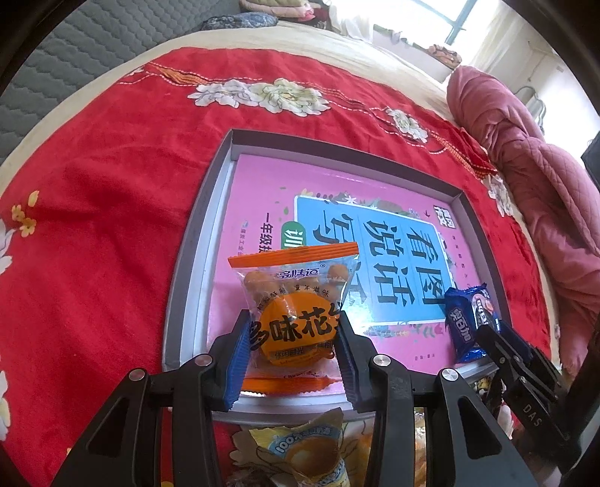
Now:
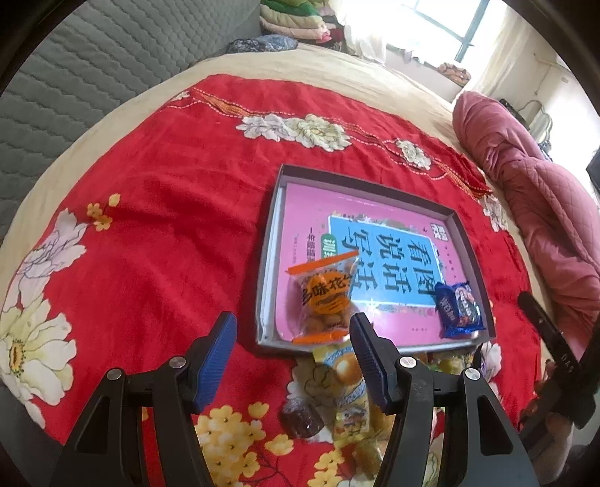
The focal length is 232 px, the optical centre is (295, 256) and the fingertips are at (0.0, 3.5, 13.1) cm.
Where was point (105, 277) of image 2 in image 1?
[24, 295]
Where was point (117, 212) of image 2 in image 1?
[38, 213]
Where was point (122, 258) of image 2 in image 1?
[38, 271]
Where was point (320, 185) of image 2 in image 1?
[285, 155]
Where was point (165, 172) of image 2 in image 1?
[90, 156]
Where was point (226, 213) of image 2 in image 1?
[145, 200]
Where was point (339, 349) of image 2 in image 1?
[295, 432]
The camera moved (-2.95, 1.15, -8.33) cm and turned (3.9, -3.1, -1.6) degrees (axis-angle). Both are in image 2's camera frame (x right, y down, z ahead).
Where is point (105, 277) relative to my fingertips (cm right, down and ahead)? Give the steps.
Same point in image 1: (24, 295)
Lens distortion: too large to triangulate
Depth by eye ~ 17.6 cm
Right of the camera ~ -19.3 cm
Down from the camera ~ 2.1 cm
Offset = (right, down, depth) - fingertips = (-19.3, 2.1, 17.6) - (0.0, 3.5, 13.1) = (-19.3, -1.4, 4.5) cm
Would closing now pinch that exact spot? no
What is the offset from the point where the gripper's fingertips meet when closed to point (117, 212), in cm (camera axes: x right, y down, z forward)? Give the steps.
Same point in image 1: (38, 213)
Lens distortion: too large to triangulate
Depth by eye ~ 21.1 cm
Right of the camera ~ -21.0 cm
Down from the camera ~ -5.2 cm
Offset = (right, down, depth) - fingertips = (-21.0, -5.2, 21.1) - (0.0, 3.5, 13.1) = (-21.0, -8.7, 8.0) cm
Would closing now pinch that exact spot? no
